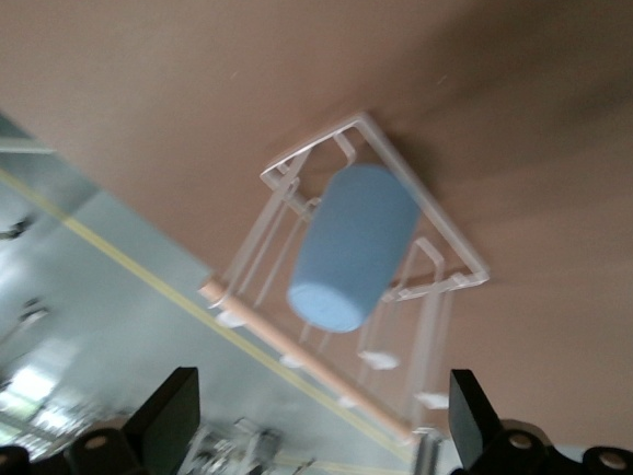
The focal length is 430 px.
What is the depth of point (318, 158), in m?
0.389
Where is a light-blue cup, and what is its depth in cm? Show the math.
Location: (366, 217)
Opposite edges: (315, 326), (389, 171)
Span in the image = sqrt((389 - 315)**2 + (326 - 171)**2) = 172 px
Real span ~ 13.3 cm
Depth = focal length * real span / span in the image = 430 * 13.3 / 172 = 33.2 cm
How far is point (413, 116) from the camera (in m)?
0.330
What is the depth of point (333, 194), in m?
0.335
